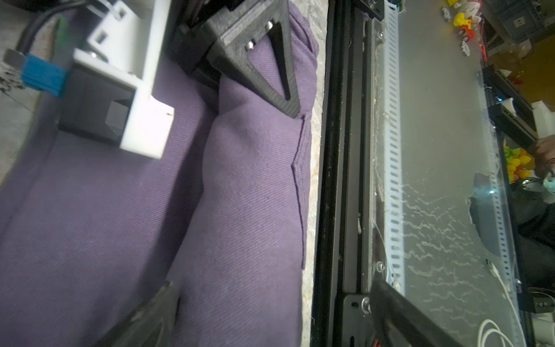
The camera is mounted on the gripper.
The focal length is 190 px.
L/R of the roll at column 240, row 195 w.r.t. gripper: Left
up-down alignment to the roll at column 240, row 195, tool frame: Up 0.9 inches
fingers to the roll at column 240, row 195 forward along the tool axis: 1.6 inches
